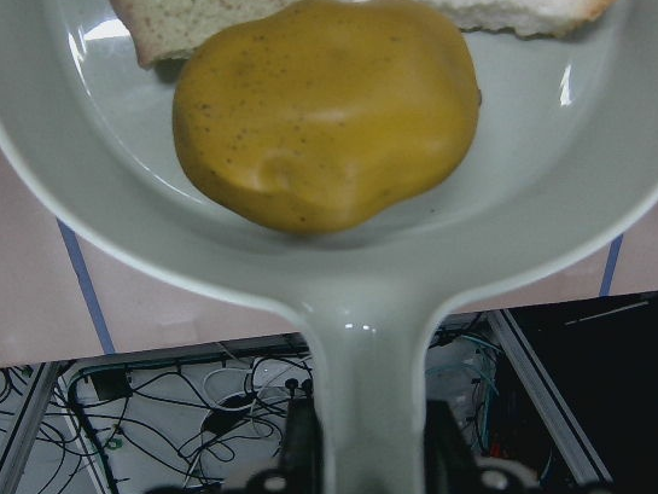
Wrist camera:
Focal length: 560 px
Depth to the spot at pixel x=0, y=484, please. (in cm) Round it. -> Looks like 109 cm.
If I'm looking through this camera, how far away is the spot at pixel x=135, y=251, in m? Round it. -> Estimated at 0.14 m.
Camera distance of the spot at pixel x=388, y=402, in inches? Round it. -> 5 in or so.
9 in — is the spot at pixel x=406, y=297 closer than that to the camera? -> yep
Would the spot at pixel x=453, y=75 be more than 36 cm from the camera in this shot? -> nope
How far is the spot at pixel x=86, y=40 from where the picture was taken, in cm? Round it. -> 18 cm or so.
